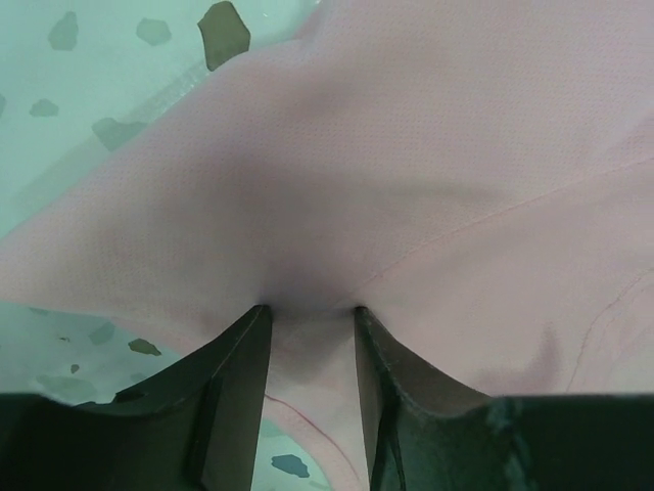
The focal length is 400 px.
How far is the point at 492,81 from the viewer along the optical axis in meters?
0.120

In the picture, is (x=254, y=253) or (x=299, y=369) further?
(x=299, y=369)

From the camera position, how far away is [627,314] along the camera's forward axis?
16.1cm

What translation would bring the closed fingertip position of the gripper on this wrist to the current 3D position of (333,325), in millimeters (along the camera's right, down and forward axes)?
(8, 5, 7)

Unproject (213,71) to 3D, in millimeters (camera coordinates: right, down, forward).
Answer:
(-35, -52, 115)

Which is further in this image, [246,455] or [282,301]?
[282,301]

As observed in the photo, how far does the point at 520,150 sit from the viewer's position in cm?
12.9

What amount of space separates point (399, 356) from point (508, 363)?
9.7cm

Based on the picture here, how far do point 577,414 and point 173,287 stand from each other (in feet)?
0.438

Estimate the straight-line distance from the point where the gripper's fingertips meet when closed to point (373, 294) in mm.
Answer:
24

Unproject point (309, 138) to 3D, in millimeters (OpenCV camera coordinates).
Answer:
(-8, -34, 123)

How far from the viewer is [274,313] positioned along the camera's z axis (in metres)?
0.151

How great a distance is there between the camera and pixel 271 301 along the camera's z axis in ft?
0.487

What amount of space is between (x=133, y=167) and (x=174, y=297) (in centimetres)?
4.8

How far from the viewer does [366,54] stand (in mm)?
113

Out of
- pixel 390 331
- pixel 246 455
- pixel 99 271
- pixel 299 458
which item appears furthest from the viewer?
pixel 299 458

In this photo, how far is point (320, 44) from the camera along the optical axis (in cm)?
11.0

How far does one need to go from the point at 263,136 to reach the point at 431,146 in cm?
5.3

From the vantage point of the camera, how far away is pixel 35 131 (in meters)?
0.120

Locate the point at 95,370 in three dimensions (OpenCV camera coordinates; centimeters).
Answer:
(-9.7, 4.9, 16.0)

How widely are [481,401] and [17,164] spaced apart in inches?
5.74

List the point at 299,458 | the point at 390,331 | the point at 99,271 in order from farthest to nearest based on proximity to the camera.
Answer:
the point at 299,458 → the point at 390,331 → the point at 99,271

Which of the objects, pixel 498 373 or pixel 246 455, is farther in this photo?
pixel 498 373

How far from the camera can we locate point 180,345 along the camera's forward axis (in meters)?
0.154

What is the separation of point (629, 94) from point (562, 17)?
0.034 m

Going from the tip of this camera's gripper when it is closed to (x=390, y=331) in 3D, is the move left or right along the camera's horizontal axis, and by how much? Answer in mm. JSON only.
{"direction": "right", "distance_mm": 31}

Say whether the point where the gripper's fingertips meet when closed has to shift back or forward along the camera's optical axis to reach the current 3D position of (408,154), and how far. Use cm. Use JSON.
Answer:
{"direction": "back", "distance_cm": 2.1}
